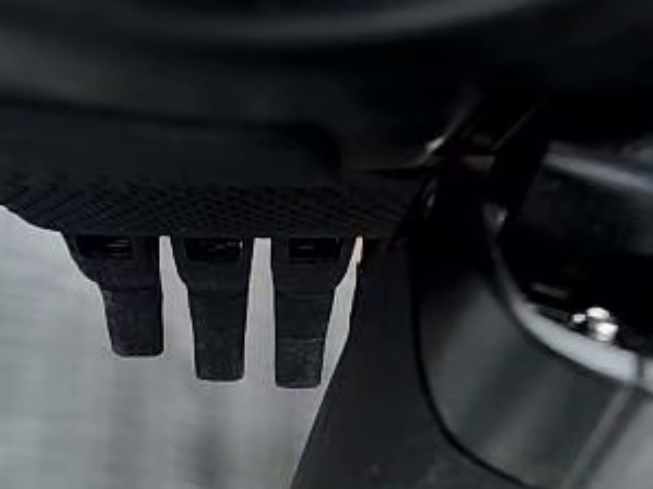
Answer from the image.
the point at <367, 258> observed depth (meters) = 0.08
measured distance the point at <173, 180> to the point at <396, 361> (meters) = 0.03
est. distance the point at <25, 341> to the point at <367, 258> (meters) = 0.54
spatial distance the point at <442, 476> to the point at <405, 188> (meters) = 0.03
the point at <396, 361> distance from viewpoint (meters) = 0.07
